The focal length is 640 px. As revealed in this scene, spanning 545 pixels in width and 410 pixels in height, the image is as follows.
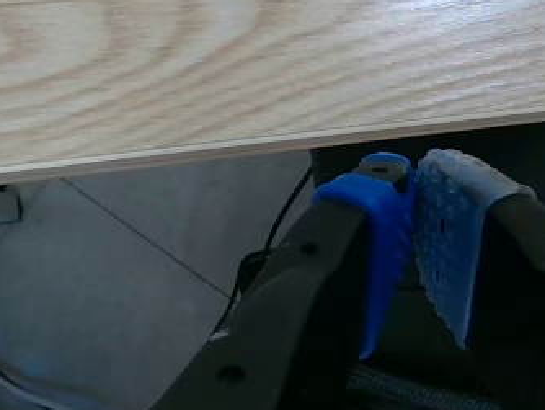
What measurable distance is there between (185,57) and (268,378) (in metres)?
0.089

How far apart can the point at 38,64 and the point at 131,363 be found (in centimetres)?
76.5

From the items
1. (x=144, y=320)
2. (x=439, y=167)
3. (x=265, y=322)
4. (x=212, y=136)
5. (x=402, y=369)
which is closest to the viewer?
(x=265, y=322)

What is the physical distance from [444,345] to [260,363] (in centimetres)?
30.7

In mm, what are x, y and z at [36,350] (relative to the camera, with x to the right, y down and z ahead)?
(-289, 179, 859)

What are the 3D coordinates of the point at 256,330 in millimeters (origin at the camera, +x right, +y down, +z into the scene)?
(-2, 15, 77)

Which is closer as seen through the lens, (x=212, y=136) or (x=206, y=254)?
(x=212, y=136)

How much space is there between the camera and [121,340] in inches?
33.91

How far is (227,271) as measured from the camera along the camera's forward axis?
2.845 ft

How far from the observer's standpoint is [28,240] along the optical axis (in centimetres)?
87.1

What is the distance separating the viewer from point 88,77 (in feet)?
0.460

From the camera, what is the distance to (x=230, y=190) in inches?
34.41

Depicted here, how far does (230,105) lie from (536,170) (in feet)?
0.931

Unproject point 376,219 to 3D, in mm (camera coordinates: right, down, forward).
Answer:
(17, 2, 107)

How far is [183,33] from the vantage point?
0.141 m

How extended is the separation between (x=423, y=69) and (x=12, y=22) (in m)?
0.089

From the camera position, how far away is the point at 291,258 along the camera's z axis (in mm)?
92

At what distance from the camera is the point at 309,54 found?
0.141 m

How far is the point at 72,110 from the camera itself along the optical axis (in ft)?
0.458

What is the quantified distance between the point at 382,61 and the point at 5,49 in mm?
80

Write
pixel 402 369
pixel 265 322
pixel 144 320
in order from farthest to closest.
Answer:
pixel 144 320 → pixel 402 369 → pixel 265 322

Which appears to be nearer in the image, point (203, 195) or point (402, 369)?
point (402, 369)

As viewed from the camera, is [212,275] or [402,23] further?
[212,275]
